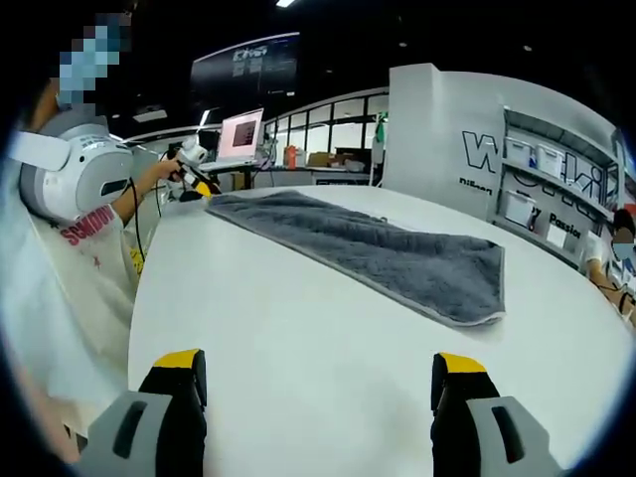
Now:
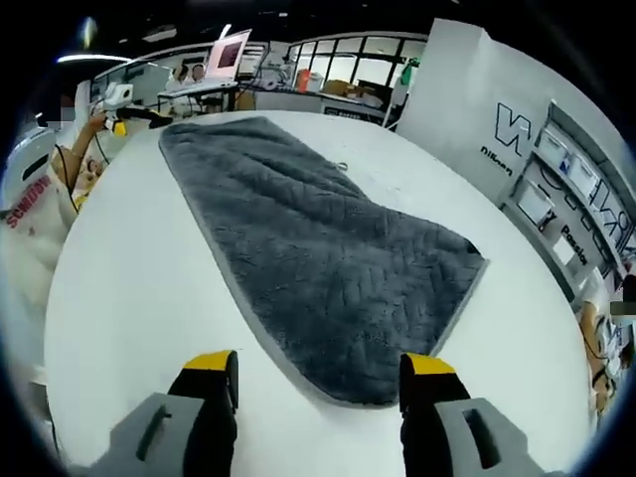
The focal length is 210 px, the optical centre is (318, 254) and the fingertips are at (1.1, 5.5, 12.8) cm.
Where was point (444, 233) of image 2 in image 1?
[473, 240]
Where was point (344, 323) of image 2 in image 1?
[454, 293]
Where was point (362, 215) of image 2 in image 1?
[426, 241]
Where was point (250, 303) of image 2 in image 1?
[403, 295]
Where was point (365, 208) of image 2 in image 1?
[426, 236]
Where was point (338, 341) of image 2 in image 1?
[459, 301]
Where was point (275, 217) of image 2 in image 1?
[374, 251]
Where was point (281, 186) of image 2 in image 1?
[369, 231]
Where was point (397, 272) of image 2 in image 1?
[459, 268]
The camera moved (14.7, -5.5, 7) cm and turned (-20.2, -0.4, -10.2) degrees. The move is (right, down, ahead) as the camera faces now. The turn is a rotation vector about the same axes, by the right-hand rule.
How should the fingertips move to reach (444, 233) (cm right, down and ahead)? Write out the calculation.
Same point in image 1: (473, 240)
Lens distortion: too large to triangulate
Estimated depth: about 21.9 cm
Right of the camera: about 15.2 cm
Down from the camera: about -2.7 cm
Offset = (right, down, depth) - fingertips = (15.2, -2.7, 21.9) - (1.1, 5.5, 12.8) = (14.1, -8.2, 9.1) cm
Would the fingertips close on that exact spot? no
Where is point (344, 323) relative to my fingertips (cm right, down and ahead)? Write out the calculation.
Same point in image 1: (454, 293)
Lens distortion: too large to triangulate
Estimated depth: about 15.8 cm
Right of the camera: about 2.0 cm
Down from the camera: about 5.4 cm
Offset = (right, down, depth) - fingertips = (2.0, 5.4, 15.8) - (1.1, 5.5, 12.8) = (0.9, -0.1, 3.0) cm
Would the fingertips close on that exact spot? no
